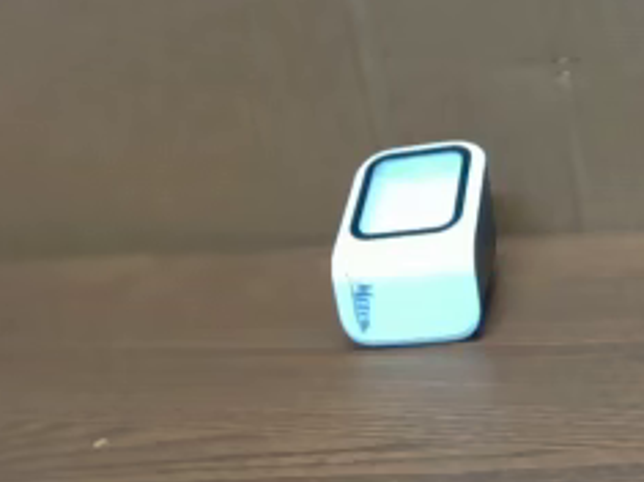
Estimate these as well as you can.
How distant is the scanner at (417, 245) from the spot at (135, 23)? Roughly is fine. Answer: 350 millimeters
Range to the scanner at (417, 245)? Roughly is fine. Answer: 521 millimeters
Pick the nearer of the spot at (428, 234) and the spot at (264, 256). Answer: The spot at (428, 234)
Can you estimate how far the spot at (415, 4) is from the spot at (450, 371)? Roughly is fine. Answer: 269 millimeters
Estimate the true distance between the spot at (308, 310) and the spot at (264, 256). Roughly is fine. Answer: 130 millimeters
